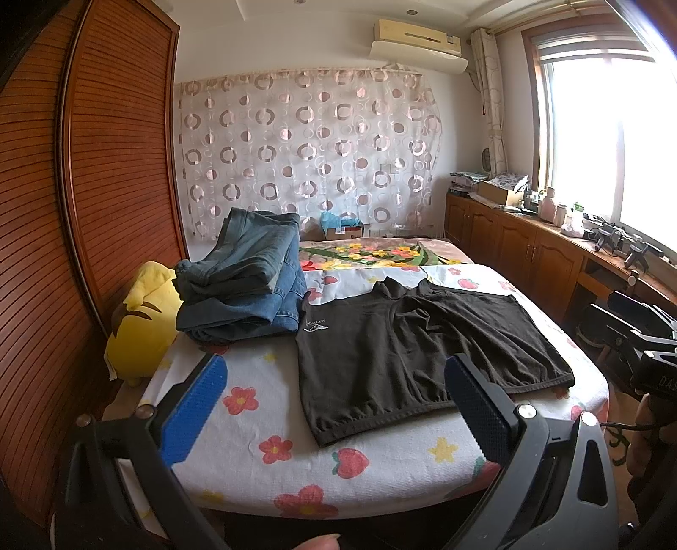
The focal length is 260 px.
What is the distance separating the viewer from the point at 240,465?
18.7 cm

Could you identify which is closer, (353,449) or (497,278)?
(353,449)

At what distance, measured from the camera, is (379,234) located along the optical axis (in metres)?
2.21

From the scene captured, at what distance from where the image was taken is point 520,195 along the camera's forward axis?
1.49 meters

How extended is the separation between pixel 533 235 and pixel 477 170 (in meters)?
1.18

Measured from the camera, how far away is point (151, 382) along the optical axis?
26.4cm

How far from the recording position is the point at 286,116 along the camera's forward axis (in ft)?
5.61

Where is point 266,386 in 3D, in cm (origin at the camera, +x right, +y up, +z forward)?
(-8.3, -12.5, 28.5)

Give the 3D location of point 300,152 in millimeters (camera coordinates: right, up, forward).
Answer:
(-282, 1023, 1869)

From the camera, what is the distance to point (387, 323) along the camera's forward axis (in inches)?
14.92

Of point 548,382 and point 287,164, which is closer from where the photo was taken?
point 548,382

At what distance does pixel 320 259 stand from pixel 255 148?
1181 millimetres

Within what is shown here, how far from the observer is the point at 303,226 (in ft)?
7.02

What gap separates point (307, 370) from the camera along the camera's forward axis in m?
0.30

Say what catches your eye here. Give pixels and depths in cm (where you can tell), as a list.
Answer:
- flowered bed sheet (262, 423): 23.7 cm
- yellow plush (140, 325): 46.5 cm
- wooden wardrobe (105, 169)

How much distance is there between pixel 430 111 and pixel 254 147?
1.51m

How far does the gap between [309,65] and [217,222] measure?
1533 mm

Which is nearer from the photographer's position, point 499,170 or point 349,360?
point 349,360
